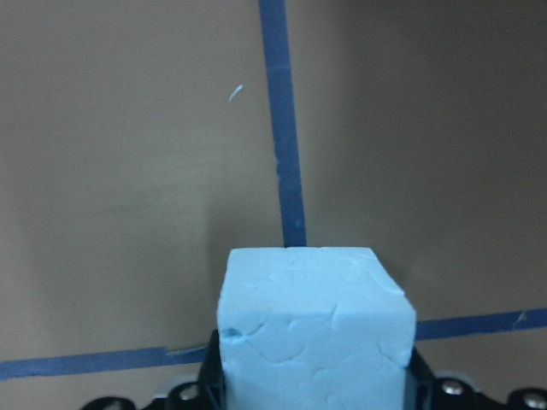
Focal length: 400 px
Please compute the straight-line distance between the point at x=7, y=85 and the point at x=407, y=307.
[a] 29.6 centimetres
[b] 17.2 centimetres
[c] 51.2 centimetres
[b] 17.2 centimetres
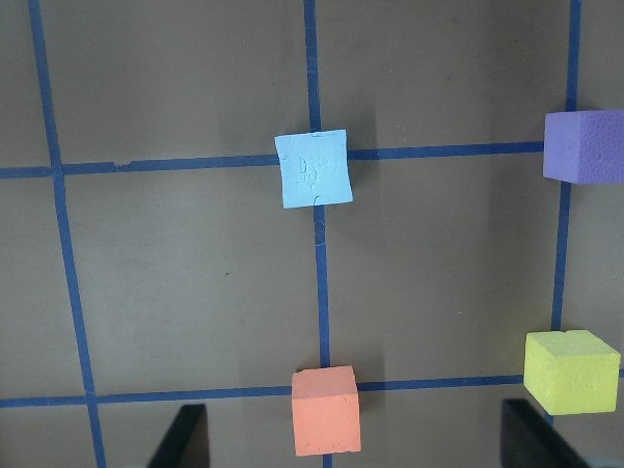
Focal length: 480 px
Please compute the straight-line distance between the point at x=5, y=441 and the point at x=533, y=313.
[a] 122.5 centimetres
[b] 26.2 centimetres
[c] 56.7 centimetres
[c] 56.7 centimetres
